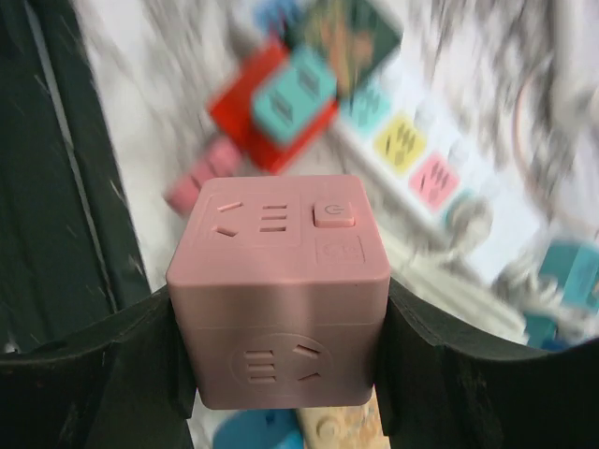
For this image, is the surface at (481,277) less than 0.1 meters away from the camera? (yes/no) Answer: no
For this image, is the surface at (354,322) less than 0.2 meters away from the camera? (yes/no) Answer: yes
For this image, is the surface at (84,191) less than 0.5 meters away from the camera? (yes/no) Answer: yes
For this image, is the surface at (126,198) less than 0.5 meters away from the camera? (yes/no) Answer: yes
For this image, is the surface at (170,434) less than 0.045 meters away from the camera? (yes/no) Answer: no
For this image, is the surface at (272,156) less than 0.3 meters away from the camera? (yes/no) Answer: yes
